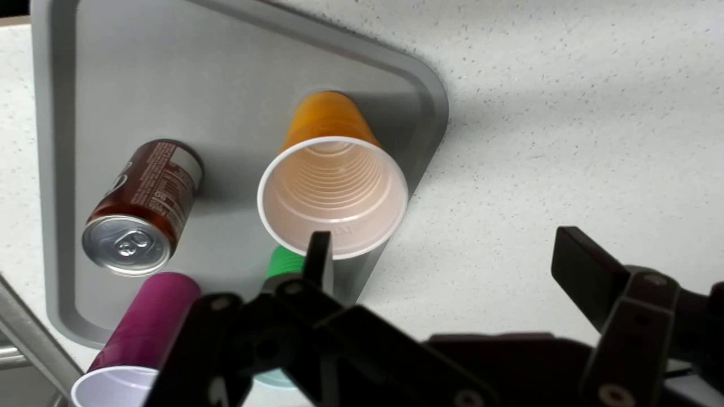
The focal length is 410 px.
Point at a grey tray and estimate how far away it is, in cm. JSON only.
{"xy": [226, 45], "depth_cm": 30.7}
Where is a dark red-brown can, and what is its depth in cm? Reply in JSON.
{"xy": [153, 193], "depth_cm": 28.3}
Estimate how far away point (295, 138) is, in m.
0.250
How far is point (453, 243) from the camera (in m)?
0.455
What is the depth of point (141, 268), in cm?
28.7
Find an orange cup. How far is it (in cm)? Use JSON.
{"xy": [331, 116], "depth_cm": 27.3}
